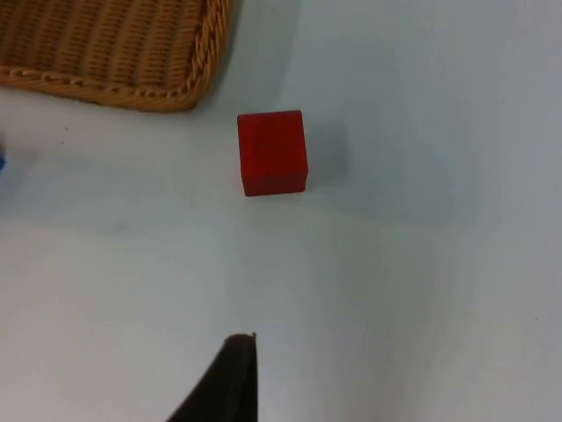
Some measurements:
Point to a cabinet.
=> I can't find the cabinet in this picture.
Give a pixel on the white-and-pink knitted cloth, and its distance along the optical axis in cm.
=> I don't see any white-and-pink knitted cloth in this image.
